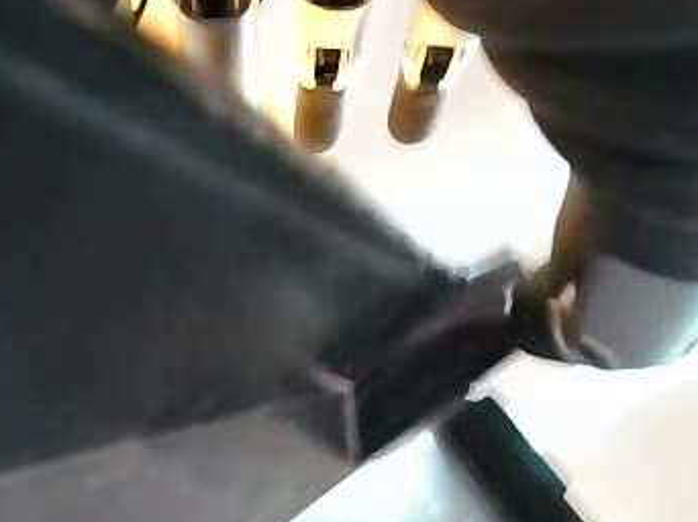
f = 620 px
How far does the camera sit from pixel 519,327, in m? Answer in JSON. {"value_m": 0.133}
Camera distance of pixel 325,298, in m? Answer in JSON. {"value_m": 0.112}
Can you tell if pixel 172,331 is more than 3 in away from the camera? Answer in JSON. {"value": true}
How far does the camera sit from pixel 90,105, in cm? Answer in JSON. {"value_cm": 6.3}
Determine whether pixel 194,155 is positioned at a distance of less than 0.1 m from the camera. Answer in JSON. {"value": true}
